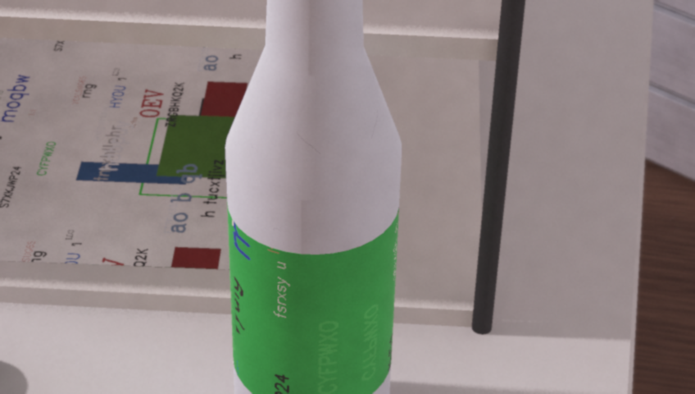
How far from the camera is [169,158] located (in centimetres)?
73.5

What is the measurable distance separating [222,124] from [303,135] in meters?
0.27

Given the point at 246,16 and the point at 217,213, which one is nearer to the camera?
the point at 246,16

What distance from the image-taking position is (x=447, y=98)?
0.78m

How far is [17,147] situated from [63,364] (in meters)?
0.14

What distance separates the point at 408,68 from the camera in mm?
801

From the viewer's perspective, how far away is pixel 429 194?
71.7 cm

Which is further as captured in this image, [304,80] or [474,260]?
[474,260]

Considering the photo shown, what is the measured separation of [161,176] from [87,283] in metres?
0.08

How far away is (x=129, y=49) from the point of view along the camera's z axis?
0.81 metres

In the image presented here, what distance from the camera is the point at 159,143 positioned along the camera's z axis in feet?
2.44

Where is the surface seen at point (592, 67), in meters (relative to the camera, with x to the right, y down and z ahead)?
(0.130, -0.069, 0.822)

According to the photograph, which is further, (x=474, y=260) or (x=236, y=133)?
(x=474, y=260)

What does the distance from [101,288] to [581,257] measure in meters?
0.21

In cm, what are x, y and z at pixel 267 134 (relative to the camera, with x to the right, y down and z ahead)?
(-2.6, -2.0, 50.1)

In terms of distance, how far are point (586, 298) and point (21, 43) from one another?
1.087 ft

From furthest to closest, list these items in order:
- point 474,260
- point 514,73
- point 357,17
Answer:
point 474,260 → point 514,73 → point 357,17

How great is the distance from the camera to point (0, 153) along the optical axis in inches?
28.94

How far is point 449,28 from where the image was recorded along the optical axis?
577 millimetres

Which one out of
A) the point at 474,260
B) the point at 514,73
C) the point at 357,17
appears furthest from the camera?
the point at 474,260

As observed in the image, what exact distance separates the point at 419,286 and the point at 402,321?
0.02 metres

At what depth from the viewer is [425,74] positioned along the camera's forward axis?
797 millimetres

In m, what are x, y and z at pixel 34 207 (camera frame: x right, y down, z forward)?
(-0.142, 0.005, 0.704)
